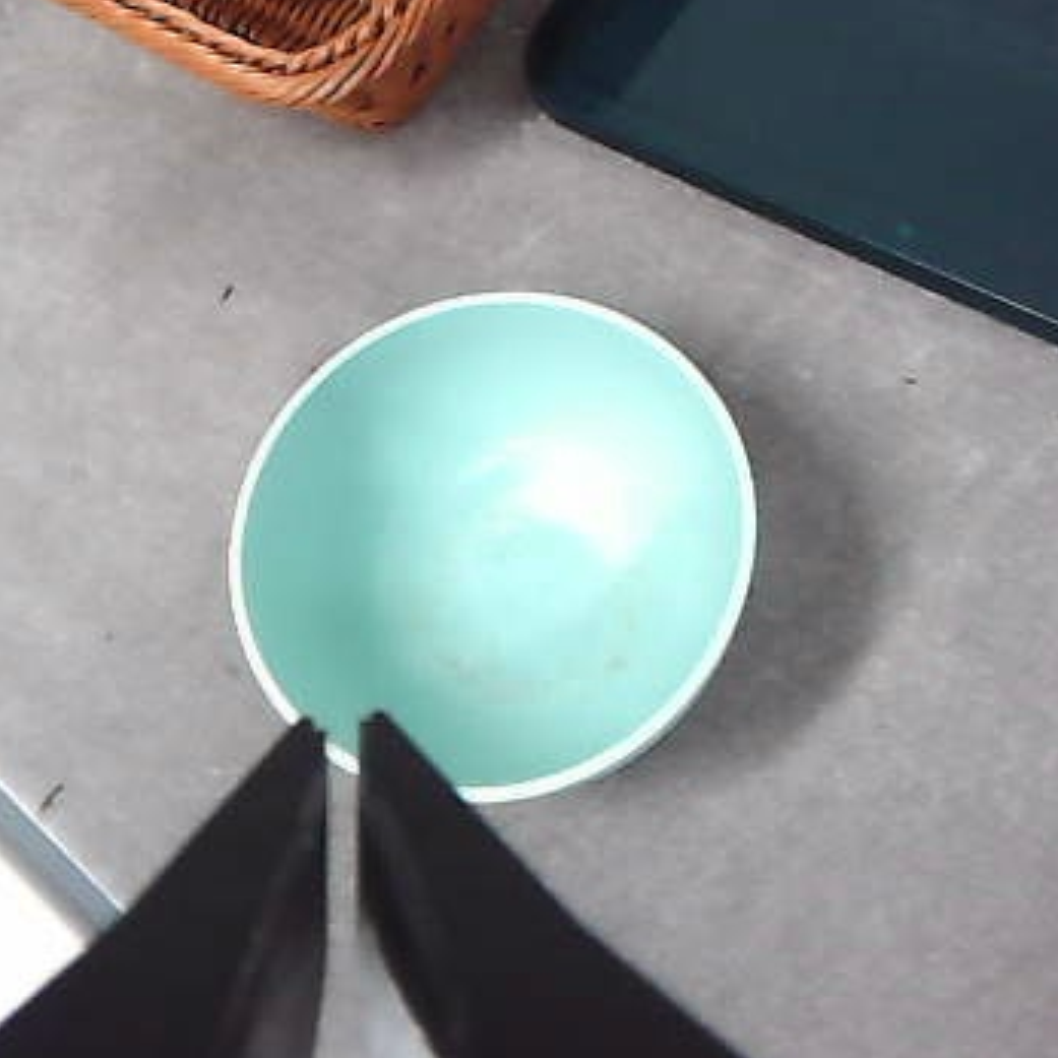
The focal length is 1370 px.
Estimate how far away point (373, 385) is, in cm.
34.5
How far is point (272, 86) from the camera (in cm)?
37.2
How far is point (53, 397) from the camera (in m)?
0.432
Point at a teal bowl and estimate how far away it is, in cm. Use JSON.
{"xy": [498, 525], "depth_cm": 36.2}
